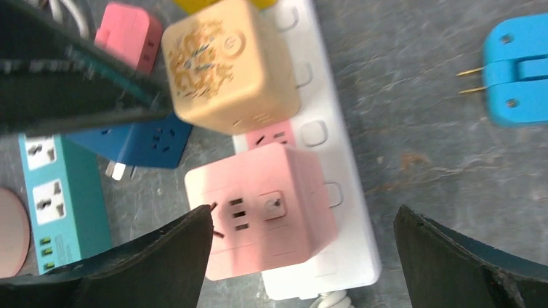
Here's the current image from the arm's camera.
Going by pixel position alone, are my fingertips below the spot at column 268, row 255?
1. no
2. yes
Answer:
1.
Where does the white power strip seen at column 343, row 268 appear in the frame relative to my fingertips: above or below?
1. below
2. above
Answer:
1.
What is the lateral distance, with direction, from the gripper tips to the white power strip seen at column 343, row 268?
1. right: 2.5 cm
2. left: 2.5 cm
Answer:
1.
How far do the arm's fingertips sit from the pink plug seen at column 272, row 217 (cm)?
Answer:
1.5 cm
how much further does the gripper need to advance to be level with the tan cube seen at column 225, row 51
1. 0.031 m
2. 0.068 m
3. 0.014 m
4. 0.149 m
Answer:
2.
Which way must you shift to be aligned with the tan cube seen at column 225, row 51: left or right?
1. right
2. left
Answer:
2.
